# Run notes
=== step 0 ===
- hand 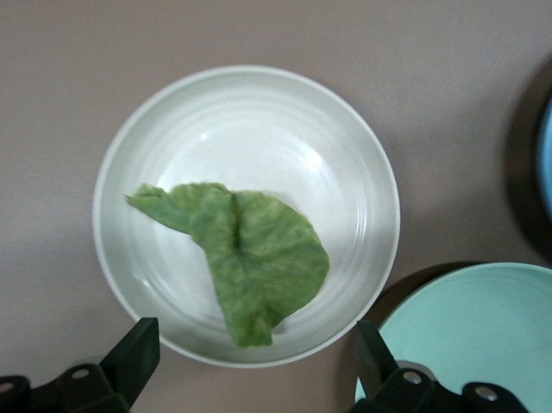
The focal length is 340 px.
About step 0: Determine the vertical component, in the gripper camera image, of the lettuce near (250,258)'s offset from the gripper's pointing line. up 0.9 in
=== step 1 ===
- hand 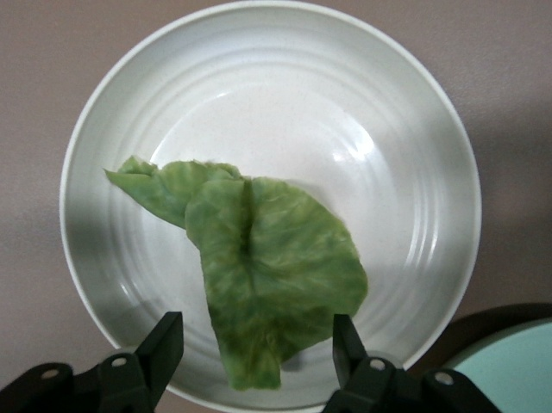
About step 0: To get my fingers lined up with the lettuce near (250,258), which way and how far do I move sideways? left 0.4 in
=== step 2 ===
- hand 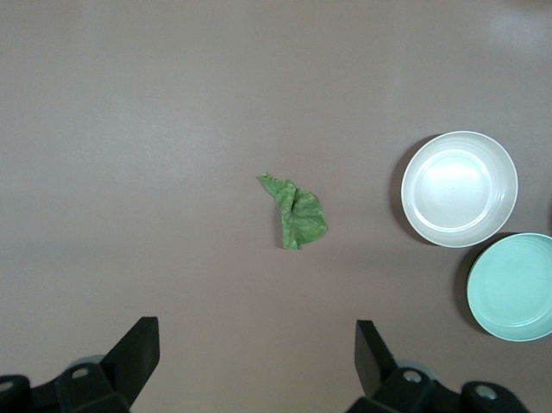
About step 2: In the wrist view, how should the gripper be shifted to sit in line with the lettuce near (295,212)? right 1.5 in, up 0.8 in
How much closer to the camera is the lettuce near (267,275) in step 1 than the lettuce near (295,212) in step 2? 16.3 in
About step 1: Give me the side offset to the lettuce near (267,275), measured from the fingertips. right 0.2 in
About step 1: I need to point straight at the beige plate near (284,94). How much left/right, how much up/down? right 0.5 in, up 4.7 in
